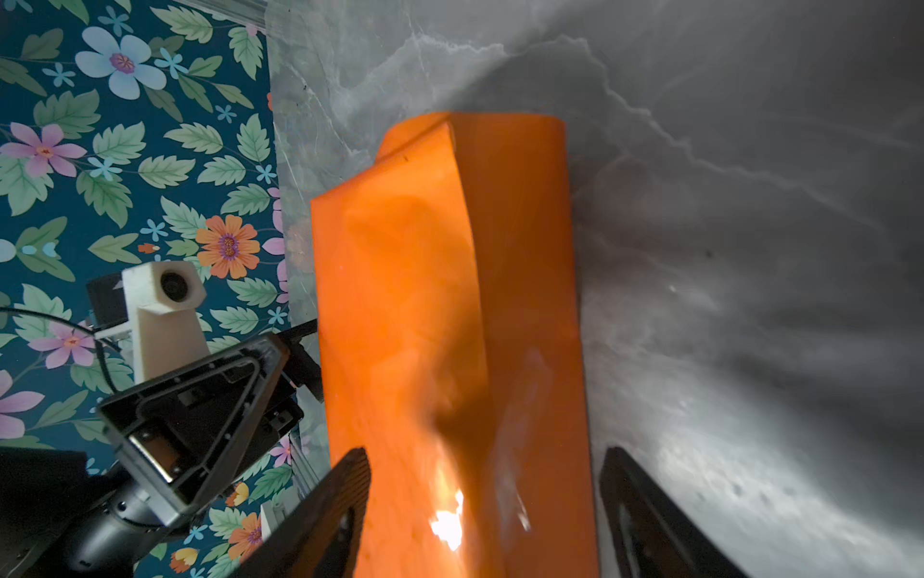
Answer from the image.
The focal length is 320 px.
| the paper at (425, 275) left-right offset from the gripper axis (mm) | left: 17 |
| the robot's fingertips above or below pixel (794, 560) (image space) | above |
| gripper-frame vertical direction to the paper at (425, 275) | up |
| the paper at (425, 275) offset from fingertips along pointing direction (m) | 0.033 |
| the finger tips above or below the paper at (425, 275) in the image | below |
